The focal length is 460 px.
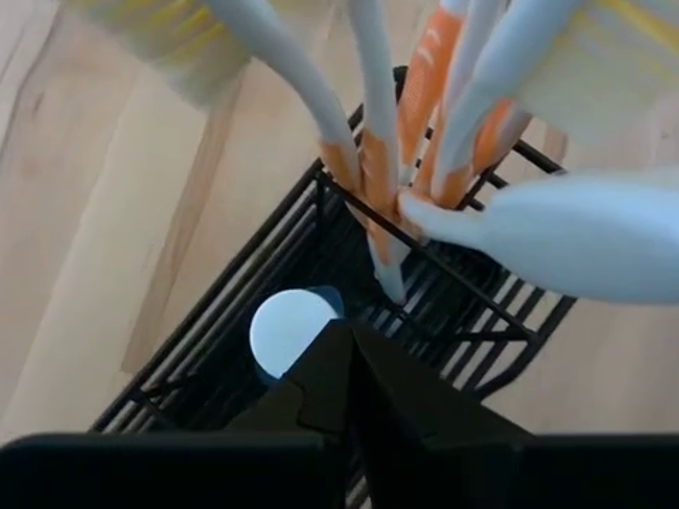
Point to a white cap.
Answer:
[292, 328]

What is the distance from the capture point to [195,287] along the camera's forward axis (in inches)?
8.33

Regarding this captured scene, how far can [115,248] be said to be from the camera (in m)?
0.213

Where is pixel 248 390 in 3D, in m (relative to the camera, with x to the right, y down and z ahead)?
(-0.040, 0.060, 0.197)

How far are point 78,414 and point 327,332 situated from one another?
0.165 m

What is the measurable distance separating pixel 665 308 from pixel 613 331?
0.105 ft

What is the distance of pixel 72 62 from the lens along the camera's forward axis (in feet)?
0.752

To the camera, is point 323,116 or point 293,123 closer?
point 323,116

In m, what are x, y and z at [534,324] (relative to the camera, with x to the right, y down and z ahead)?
(0.089, 0.032, 0.216)

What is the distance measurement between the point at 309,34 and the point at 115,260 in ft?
0.495

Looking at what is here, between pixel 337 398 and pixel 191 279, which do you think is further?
pixel 191 279

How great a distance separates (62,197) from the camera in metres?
0.217

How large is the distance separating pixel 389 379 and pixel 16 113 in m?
0.247

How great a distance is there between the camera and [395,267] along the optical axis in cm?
15.8

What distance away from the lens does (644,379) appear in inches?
8.43

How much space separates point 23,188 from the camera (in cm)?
21.6

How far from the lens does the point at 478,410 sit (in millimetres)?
66

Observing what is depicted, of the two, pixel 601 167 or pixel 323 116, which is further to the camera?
pixel 601 167
